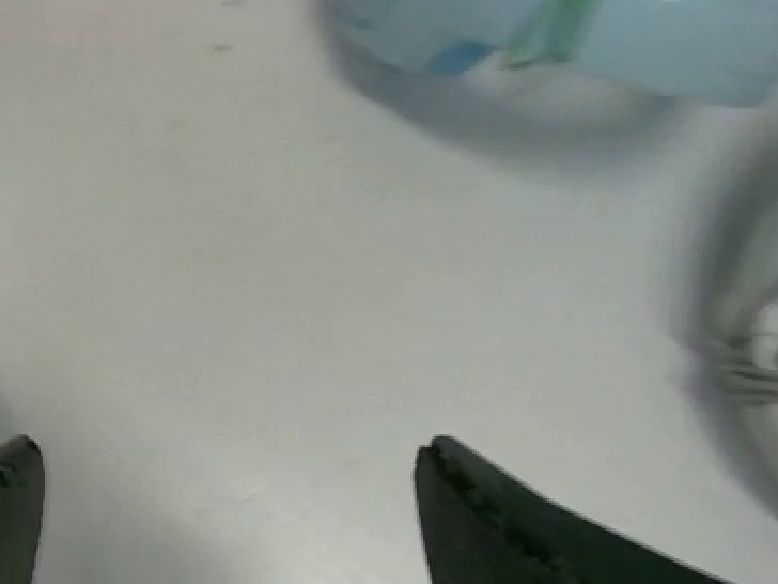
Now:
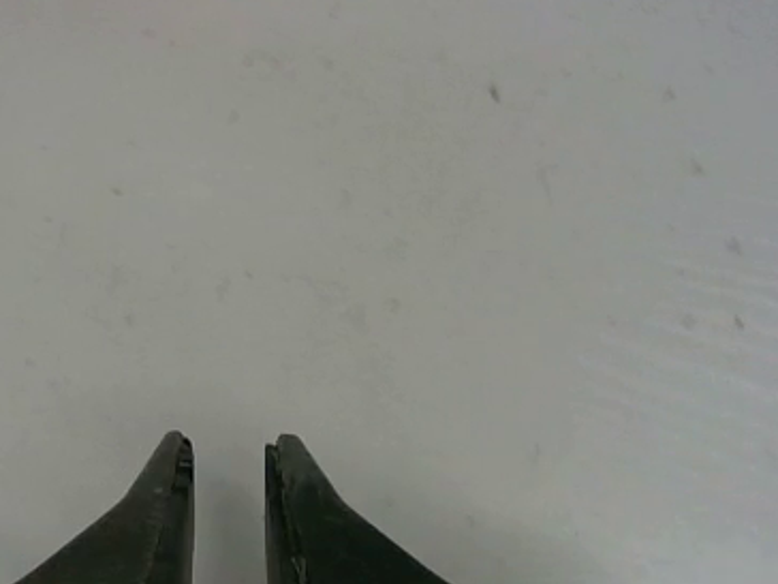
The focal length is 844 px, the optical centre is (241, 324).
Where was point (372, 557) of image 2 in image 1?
on the gripper
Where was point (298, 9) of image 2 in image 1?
[91, 38]
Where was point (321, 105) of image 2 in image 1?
[87, 100]
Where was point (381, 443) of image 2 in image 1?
[65, 281]
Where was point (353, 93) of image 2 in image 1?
[105, 99]
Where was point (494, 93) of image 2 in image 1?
[174, 126]
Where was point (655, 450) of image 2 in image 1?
[182, 314]
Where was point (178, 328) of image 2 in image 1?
out of view
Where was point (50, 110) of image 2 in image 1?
out of view
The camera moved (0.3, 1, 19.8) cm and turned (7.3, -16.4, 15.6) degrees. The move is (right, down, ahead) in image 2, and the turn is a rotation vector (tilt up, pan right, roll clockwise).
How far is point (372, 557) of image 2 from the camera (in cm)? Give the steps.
Same point in image 1: it moves with the camera, so can't triangulate
Depth ≈ 9.0 cm
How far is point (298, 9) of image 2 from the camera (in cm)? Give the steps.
Same point in image 1: (91, 38)
Lens distortion: small
Corrected for the turn = (91, 38) rotated by (-7.3, 16.4, -15.6) degrees = (279, 173)
Shift in y = 173 - 9 = 164 px
Pixels from centre = 173 - 324 = -151 px
Depth = (focal length · move down - pixels from centre · move ahead) / shift = (844 · 1 - (-151) · 19.8) / 164 = (844 - (-2989.8)) / 164 = 3833.8 / 164 = 23.4 cm
